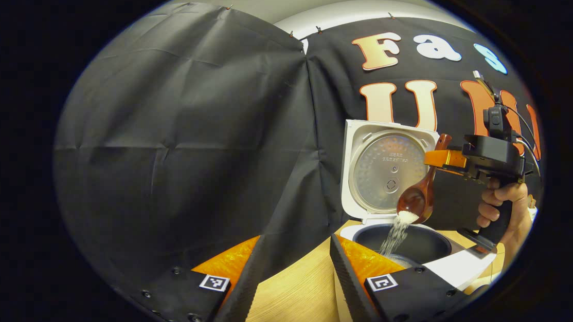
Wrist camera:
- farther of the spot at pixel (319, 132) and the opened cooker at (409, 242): The spot at pixel (319, 132).
